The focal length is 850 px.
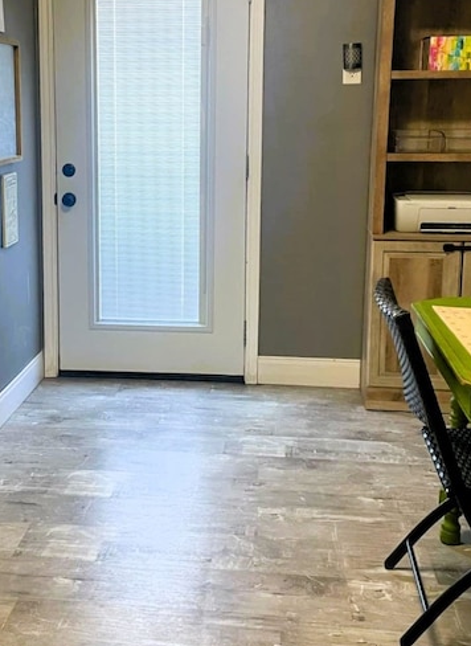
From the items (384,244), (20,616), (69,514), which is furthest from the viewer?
(384,244)

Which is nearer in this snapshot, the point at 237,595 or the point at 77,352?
the point at 237,595

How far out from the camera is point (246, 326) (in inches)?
164

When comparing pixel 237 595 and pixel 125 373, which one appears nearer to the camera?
pixel 237 595

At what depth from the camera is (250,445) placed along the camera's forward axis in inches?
137

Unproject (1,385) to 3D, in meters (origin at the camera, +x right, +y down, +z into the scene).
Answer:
(-1.00, 0.27, 3.59)

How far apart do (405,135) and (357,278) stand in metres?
0.70

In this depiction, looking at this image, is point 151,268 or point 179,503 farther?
point 151,268

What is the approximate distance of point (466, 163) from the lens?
12.9 feet

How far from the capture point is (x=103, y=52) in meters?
3.87

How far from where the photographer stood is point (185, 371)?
167 inches

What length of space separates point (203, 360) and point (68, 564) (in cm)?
179

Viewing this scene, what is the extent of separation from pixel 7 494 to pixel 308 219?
75.0 inches

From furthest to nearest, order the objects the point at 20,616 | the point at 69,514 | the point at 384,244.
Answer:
the point at 384,244 > the point at 69,514 > the point at 20,616

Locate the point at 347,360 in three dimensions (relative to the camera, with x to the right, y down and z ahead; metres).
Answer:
(0.54, 0.18, 4.18)

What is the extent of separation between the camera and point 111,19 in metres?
3.83

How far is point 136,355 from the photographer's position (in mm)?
4235

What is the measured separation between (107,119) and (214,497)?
1.90 meters

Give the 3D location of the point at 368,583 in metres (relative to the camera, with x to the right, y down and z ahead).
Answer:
(0.37, 0.73, 2.52)

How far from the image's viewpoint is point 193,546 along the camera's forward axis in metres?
2.67

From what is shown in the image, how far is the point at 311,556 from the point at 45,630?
0.83 m

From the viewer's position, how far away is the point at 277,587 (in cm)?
248

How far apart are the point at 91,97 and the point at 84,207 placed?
530mm
